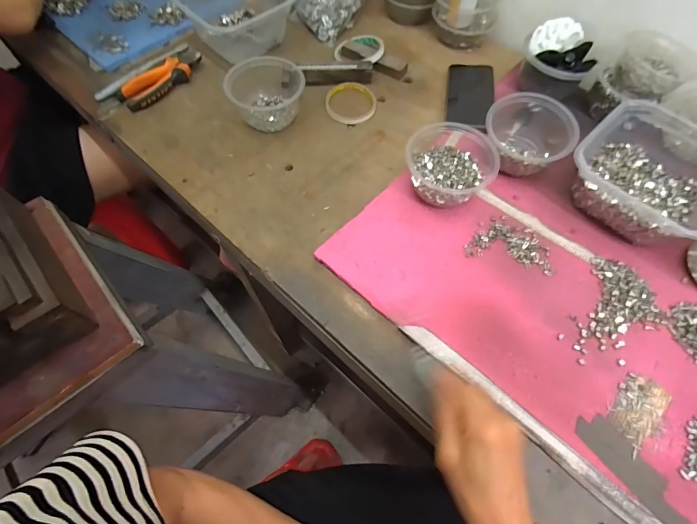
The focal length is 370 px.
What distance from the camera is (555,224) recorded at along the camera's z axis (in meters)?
0.492

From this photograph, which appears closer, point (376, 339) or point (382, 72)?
point (376, 339)

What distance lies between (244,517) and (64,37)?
811 mm

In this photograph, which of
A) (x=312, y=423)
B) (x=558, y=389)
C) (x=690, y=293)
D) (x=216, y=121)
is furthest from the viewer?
(x=312, y=423)

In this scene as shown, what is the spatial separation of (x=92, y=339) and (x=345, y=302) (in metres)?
0.317

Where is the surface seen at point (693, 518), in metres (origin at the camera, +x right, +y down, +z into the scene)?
(0.319, 0.237, 0.341)

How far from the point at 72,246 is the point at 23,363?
0.168 metres

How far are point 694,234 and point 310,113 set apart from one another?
526mm

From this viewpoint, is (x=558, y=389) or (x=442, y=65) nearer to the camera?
(x=558, y=389)

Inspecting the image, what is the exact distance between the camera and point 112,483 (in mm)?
255

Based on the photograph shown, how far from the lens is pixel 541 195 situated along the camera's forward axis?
509mm

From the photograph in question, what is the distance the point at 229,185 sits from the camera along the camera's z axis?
528 mm

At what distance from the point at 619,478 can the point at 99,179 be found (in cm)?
94.7

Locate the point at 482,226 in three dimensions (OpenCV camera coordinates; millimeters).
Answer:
(176, -46, 484)

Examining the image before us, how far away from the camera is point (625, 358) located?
407 millimetres

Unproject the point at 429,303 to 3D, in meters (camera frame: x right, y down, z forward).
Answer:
(0.096, 0.049, 0.438)

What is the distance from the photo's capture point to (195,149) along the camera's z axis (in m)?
0.555

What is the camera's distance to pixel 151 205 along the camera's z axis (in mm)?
1188

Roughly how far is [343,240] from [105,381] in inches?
13.99

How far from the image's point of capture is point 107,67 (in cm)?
61.5

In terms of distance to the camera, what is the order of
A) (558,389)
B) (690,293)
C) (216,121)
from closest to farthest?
(558,389) < (690,293) < (216,121)

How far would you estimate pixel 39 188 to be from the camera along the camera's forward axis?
2.460ft

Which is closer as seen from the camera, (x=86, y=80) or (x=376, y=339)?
(x=376, y=339)
